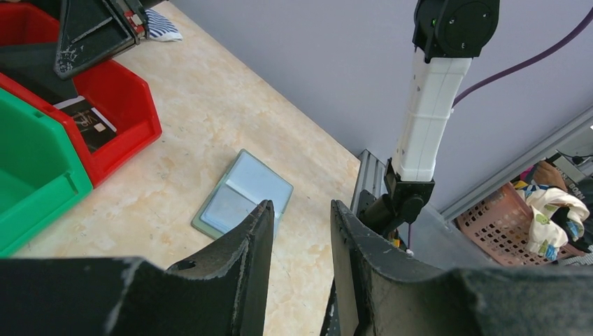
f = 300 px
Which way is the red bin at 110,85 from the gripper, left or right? Left.
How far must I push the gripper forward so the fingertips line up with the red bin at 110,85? 21.3 cm.
